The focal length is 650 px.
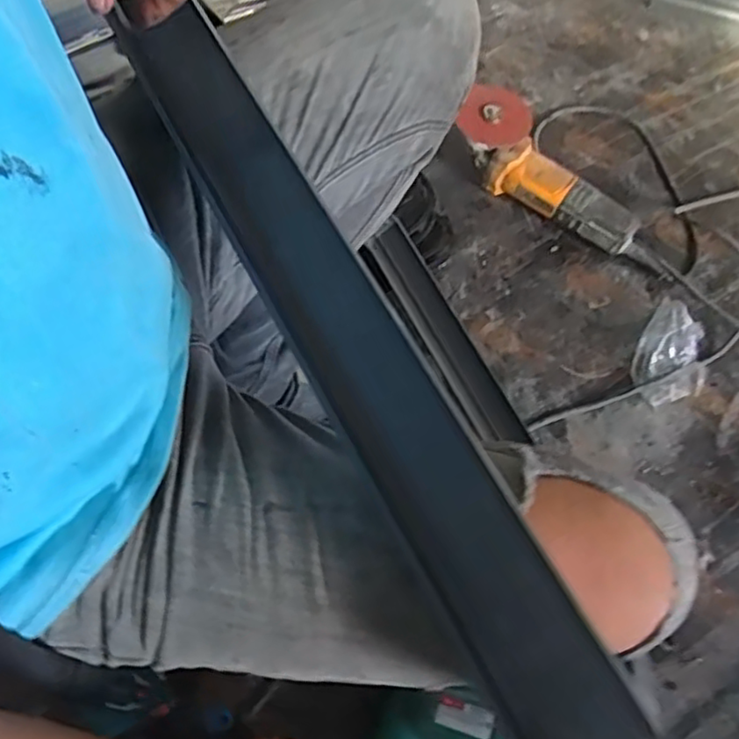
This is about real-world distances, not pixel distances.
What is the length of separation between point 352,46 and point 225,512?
322mm

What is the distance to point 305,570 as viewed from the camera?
1.069 ft

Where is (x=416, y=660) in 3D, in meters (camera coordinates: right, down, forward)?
(0.023, 0.153, 0.325)

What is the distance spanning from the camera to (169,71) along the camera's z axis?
41.6 centimetres

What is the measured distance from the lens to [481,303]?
885 millimetres

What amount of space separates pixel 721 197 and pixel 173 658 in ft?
3.277

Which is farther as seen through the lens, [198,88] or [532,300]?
[532,300]

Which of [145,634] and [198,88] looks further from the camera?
[198,88]

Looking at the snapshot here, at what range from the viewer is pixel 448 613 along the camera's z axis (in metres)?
0.274

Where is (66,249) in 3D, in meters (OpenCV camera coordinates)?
(-0.132, -0.050, 0.276)

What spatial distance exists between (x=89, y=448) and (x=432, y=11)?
0.374 m

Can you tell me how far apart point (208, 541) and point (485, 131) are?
750 millimetres

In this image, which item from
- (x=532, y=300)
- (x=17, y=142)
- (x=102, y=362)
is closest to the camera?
(x=17, y=142)

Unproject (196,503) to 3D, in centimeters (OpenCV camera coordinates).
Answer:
(-9.8, 7.6, 34.6)

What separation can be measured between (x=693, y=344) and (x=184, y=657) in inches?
29.74

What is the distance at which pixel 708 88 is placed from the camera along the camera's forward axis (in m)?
1.191

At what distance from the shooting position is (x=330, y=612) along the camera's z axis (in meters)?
0.323

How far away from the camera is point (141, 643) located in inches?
13.53

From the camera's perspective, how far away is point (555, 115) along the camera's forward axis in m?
1.099

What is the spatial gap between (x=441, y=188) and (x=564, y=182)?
0.165 meters

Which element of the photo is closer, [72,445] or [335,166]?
[72,445]

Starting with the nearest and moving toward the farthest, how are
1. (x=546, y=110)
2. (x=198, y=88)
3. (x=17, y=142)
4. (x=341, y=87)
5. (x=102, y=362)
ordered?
(x=17, y=142) → (x=102, y=362) → (x=198, y=88) → (x=341, y=87) → (x=546, y=110)

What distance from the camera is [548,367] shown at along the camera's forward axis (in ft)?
2.794
